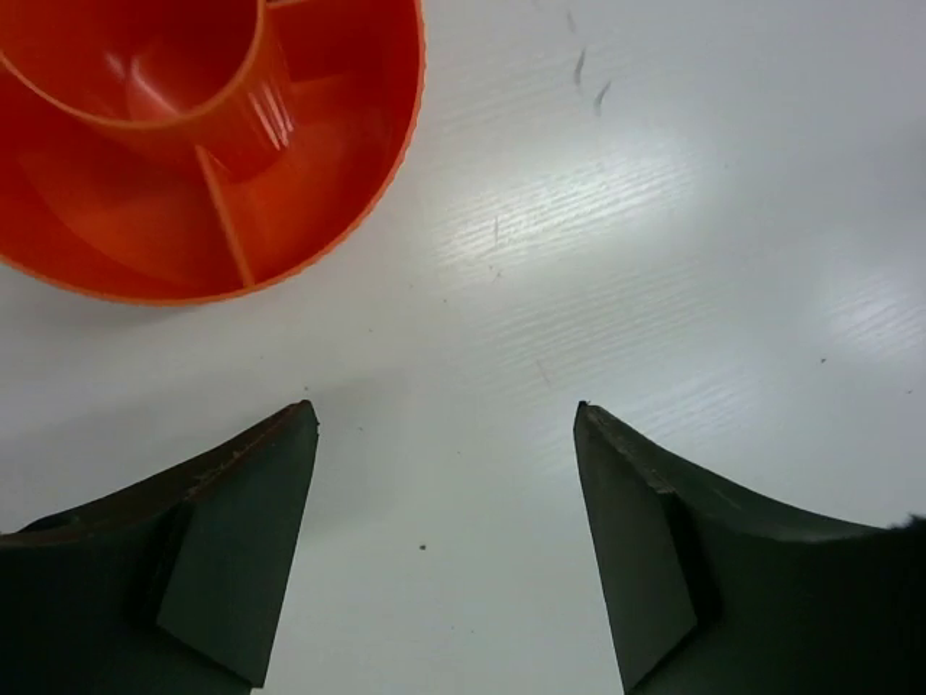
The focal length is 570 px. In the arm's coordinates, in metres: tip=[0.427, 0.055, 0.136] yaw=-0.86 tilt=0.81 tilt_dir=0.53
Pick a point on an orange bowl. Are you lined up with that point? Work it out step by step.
Orange bowl: pixel (165, 181)
Going straight down, the gripper lands at: (404, 366)
Error right in the image ≈ -0.097 m
Error up in the image ≈ 0.081 m
Image right, in the arm's axes = (cos(yaw), sin(yaw)) = (cos(-0.86), sin(-0.86)) = (0.652, -0.758)
Image up, in the arm's axes = (-sin(yaw), cos(yaw)) = (0.758, 0.652)
Move = error right · image right + error up · image up = -0.097 · (0.652, -0.758) + 0.081 · (0.758, 0.652) = (-0.002, 0.126) m
Goal = tip + move = (0.427, 0.055) + (-0.002, 0.126) = (0.425, 0.181) m
Length of the move = √((-0.002)² + 0.126²) = 0.126 m
Lined up (within 0.02 m)? 0.126 ≥ 0.02, so no
